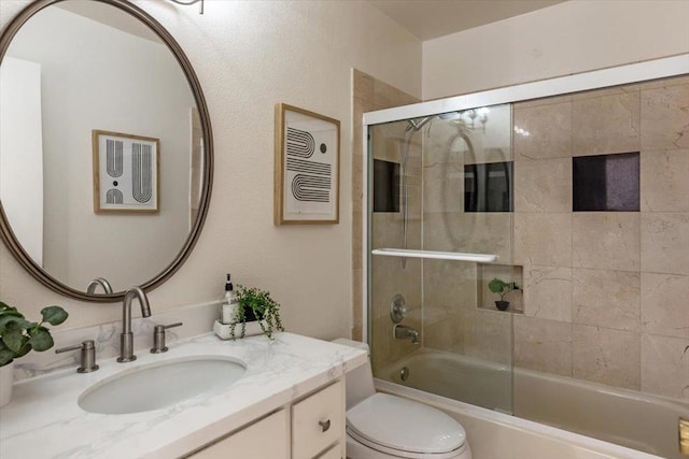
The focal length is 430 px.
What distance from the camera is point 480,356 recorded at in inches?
81.9

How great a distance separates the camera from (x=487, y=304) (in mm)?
2209

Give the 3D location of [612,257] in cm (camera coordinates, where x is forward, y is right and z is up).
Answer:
(234, 145, -15)

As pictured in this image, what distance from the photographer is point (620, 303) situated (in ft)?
7.59

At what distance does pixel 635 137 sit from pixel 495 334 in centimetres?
130

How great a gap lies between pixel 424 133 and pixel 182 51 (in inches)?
47.3

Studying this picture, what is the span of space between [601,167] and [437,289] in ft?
3.75

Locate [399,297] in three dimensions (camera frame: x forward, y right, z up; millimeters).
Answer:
(2342, 302, -369)

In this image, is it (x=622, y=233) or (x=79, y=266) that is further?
(x=622, y=233)

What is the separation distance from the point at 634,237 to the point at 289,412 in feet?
6.91

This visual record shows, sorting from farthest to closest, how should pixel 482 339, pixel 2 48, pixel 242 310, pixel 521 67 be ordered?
1. pixel 521 67
2. pixel 482 339
3. pixel 242 310
4. pixel 2 48

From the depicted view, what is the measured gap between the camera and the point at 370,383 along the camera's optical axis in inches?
79.6

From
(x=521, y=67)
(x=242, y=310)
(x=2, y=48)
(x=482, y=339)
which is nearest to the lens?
(x=2, y=48)

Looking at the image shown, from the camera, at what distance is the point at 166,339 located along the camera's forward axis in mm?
1385

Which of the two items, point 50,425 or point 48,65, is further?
point 48,65

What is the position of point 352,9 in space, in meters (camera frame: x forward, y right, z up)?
(2.26, 0.04, 1.16)

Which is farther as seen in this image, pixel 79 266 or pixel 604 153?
pixel 604 153

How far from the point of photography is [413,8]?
2467mm

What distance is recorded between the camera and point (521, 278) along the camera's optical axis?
8.46ft

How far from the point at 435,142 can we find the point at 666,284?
4.57 feet

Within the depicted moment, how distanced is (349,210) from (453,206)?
1.73ft

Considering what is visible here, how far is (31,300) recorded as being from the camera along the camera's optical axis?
1113 millimetres

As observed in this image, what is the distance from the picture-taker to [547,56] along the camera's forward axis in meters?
2.49
